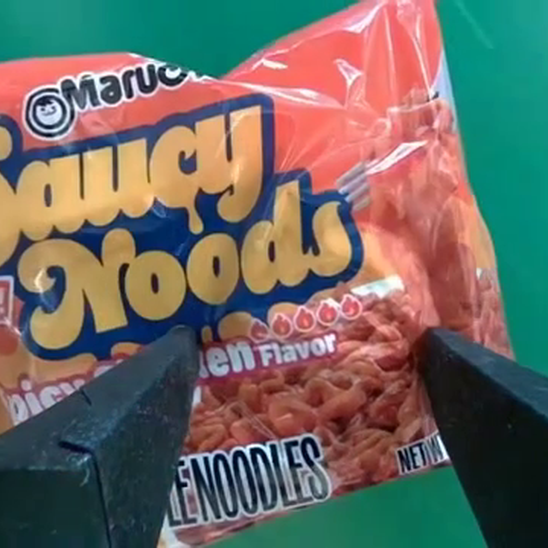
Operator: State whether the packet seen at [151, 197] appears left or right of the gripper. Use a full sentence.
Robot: The side of the gripper that the packet seen at [151, 197] is on is the left.
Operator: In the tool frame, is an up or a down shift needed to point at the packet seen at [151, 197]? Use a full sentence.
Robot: To aim directly at the packet seen at [151, 197], the end effector must shift, in its own frame, up.
